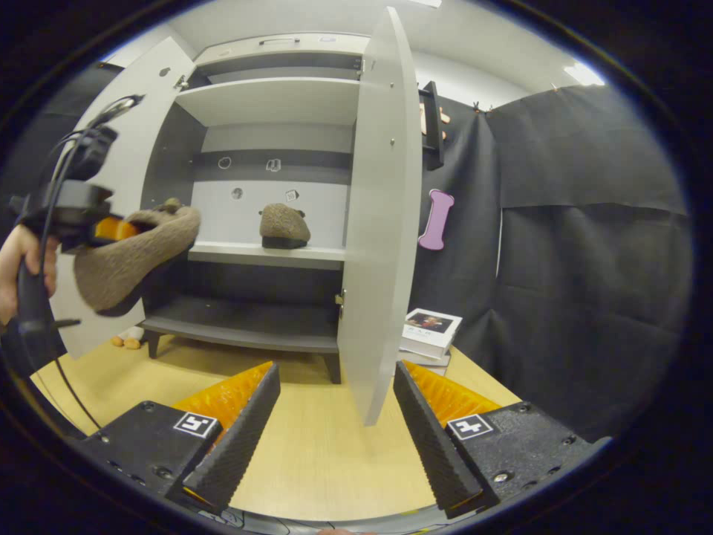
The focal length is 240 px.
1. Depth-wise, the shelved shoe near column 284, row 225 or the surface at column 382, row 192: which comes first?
The surface at column 382, row 192.
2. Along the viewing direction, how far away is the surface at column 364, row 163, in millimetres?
319 mm.
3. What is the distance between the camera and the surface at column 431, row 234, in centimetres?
97.3 cm.
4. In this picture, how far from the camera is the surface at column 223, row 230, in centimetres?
63.7 cm.
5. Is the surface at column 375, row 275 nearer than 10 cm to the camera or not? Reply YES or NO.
NO.
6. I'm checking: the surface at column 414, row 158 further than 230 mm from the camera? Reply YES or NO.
NO.
